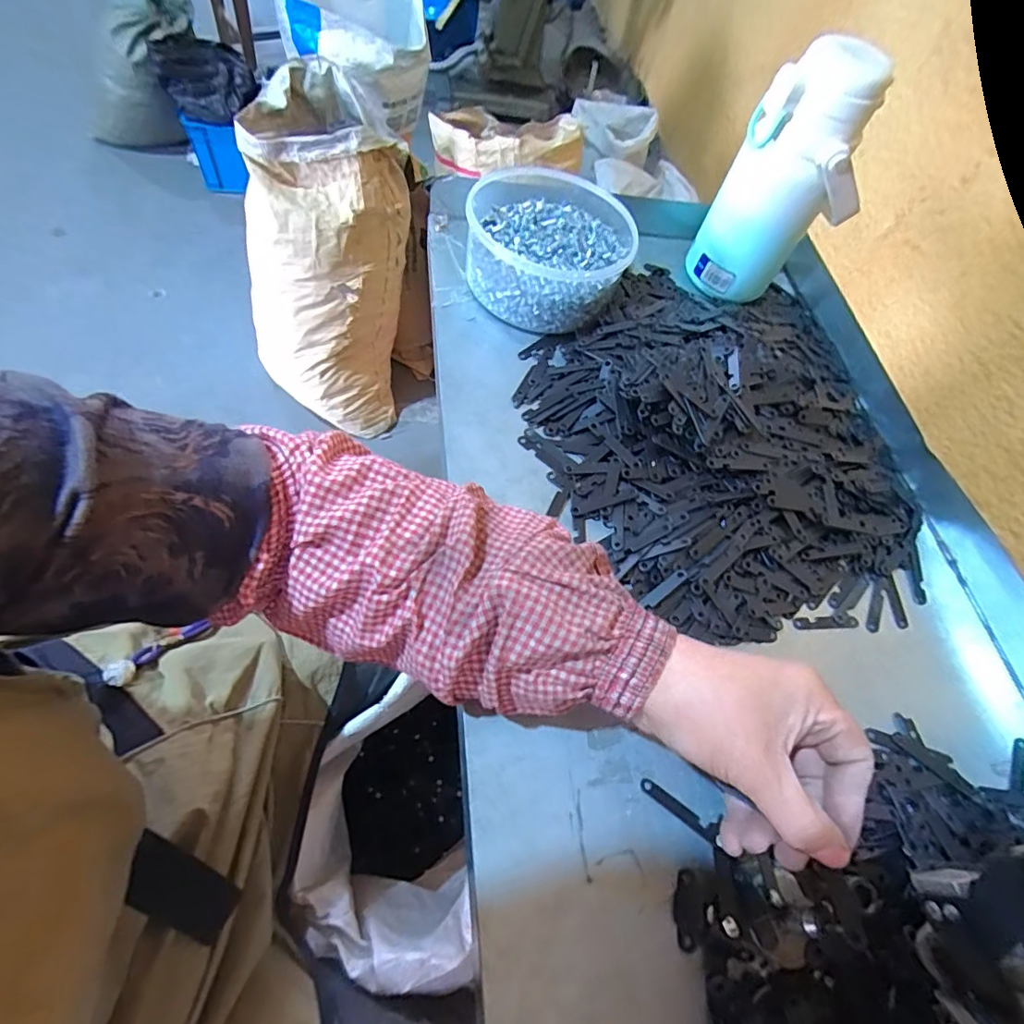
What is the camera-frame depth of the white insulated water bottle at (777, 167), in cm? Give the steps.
Opposite edges: (861, 39), (737, 303)
Physical span across the view: about 26.4 cm
Span in the image = sqrt((861 - 737)^2 + (303 - 39)^2) = 292 px
Focal length: about 520 px
Depth = focal length * physical span / span in the image = 520 * 26.4 / 292 = 47.0 cm
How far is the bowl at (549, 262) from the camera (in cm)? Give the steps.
Opposite edges: (465, 250), (637, 250)
Physical span across the view: about 15.9 cm
Span in the image = 637 - 465 = 172 px
Depth = focal length * physical span / span in the image = 520 * 15.9 / 172 = 48.1 cm
